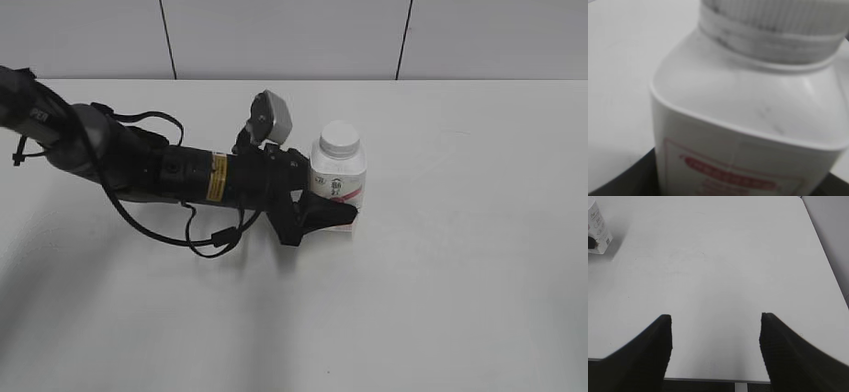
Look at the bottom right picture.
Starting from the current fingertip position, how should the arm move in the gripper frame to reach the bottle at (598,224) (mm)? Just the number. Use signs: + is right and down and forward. (-229, -19, 319)
